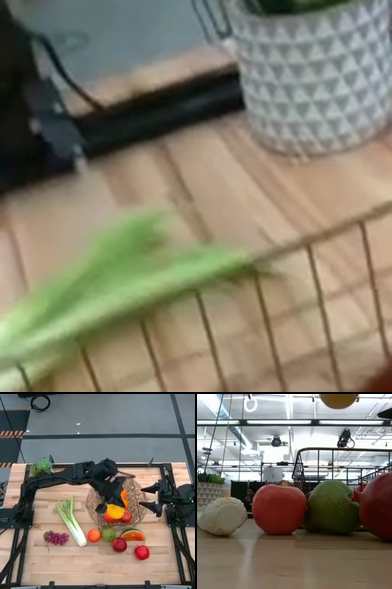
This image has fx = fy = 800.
Q: The spot at pixel (253, 236) vs the spot at pixel (364, 353), which is nearer the lens?
A: The spot at pixel (364, 353).
Q: Measured from the camera, is the spot at pixel (375, 180) farther than the spot at pixel (371, 324)?
A: Yes.
Q: distance from camera to the spot at pixel (148, 28)?
A: 3.301 metres.
Q: Please tell me the depth of the spot at pixel (11, 57) as seen from the camera.
A: 0.692 metres.
